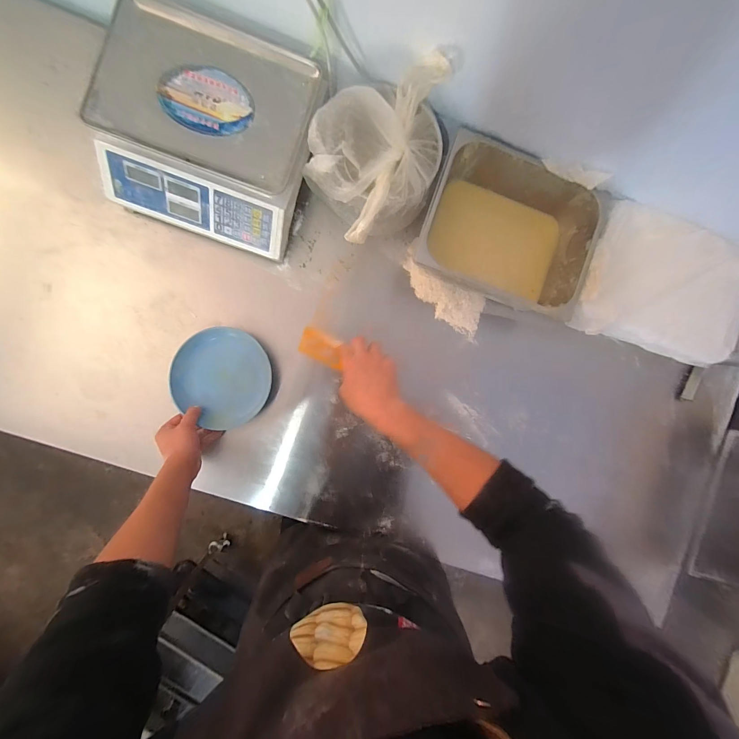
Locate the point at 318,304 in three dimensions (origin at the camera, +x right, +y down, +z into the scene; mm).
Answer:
(-109, -138, 660)

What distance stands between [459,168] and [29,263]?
0.870m

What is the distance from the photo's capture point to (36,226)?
0.606 m

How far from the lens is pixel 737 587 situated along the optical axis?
0.703 meters

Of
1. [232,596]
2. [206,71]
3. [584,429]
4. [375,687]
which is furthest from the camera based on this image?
[232,596]

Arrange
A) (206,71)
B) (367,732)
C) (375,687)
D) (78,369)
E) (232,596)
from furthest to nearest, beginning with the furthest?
(232,596) → (78,369) → (206,71) → (375,687) → (367,732)

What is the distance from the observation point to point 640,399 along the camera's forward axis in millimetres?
745

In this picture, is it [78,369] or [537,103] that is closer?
[537,103]

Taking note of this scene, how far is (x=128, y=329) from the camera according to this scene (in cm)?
61.8

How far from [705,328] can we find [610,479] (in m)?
0.394

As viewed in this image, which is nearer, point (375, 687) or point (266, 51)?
point (375, 687)

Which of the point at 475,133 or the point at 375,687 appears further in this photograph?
the point at 475,133

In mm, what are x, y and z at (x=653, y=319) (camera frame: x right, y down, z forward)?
(546, -95, 598)

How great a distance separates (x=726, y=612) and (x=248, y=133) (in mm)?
1389

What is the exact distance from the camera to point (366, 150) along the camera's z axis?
48.1cm

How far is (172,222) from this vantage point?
0.597m

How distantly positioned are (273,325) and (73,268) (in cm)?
39.7

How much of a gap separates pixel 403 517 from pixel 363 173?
2.204 feet

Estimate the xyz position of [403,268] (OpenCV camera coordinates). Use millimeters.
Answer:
(73, -214, 658)

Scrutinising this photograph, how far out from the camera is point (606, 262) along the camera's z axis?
57.1 centimetres

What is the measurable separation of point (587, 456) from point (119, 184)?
1.166m

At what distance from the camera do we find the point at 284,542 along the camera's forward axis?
75.7cm

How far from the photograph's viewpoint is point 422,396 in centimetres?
67.7
